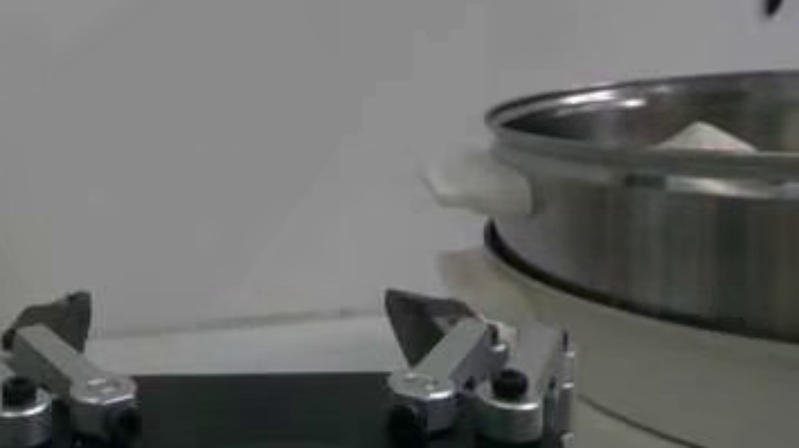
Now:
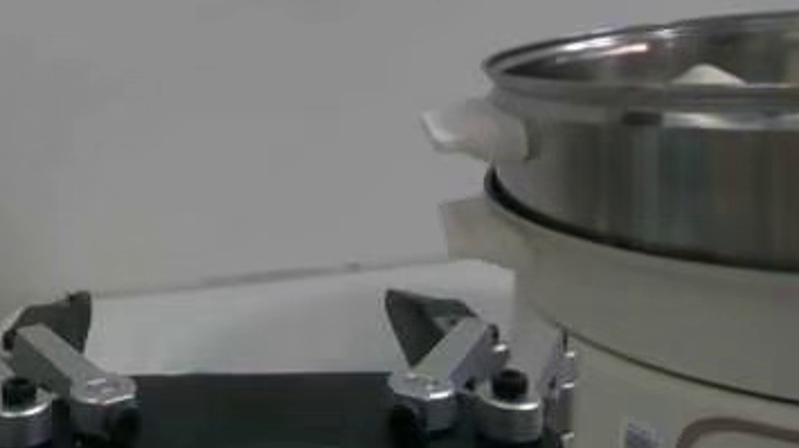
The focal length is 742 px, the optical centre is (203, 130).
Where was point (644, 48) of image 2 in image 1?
[643, 103]
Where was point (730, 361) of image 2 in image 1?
[735, 430]
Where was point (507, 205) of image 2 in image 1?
[507, 261]
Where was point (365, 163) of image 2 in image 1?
[357, 205]
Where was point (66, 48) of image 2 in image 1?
[58, 83]
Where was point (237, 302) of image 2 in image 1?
[225, 344]
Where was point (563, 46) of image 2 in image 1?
[564, 98]
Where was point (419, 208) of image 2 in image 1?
[410, 251]
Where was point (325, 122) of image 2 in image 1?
[317, 163]
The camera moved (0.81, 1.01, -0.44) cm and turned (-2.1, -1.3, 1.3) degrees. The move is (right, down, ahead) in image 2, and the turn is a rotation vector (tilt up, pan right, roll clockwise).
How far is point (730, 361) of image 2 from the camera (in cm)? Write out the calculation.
Match in image 1: (735, 430)
Lens distortion: small
Without the rotation = (735, 430) rotated by (2.1, 1.3, -1.3) degrees = (760, 391)
Parallax in x = 760 - 730 = 30 px
Pixels from centre = 760 - 203 = 557 px
Depth = (focal length · move right - pixels from centre · move ahead) / parallax = (742 · 0.81 - 557 · (-0.44)) / 30 = (601.02 - (-245.08)) / 30 = 846.1 / 30 = 28.2 cm
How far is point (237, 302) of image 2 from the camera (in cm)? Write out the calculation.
Match in image 1: (225, 344)
Lens distortion: small
Without the rotation = (225, 344) rotated by (2.1, 1.3, -1.3) degrees = (246, 314)
Parallax in y = 314 - 302 = 12 px
Pixels from centre = 314 - 130 = 184 px
Depth = (focal length · move down - pixels from centre · move ahead) / parallax = (742 · 1.01 - 184 · (-0.44)) / 12 = (749.42 - (-80.96)) / 12 = 830.38 / 12 = 69.2 cm
